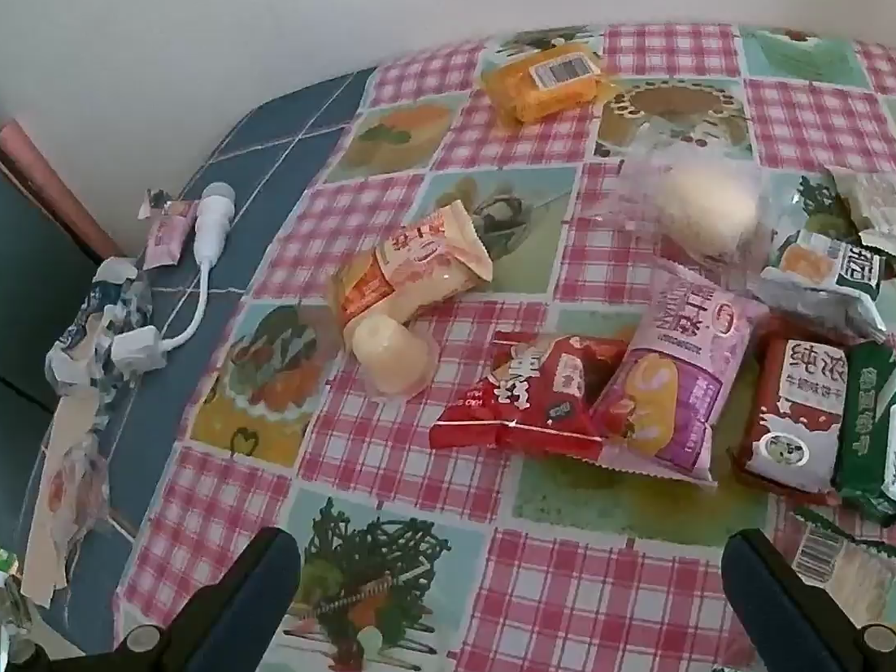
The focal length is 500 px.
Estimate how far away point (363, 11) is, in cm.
46.5
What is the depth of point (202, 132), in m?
0.698
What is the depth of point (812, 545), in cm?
15.9
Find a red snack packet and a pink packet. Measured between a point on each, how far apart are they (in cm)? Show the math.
Red snack packet: at (534, 401), depth: about 19.8 cm
Pink packet: at (661, 405), depth: about 18.9 cm
Difference across the image: about 5.0 cm
Depth difference = 19.8 - 18.9 = 0.9 cm
Distance = sqrt(difference across the image^2 + depth difference^2) = sqrt(5.0^2 + 0.9^2) = 5.1 cm
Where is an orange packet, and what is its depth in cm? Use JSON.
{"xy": [534, 85], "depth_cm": 33.1}
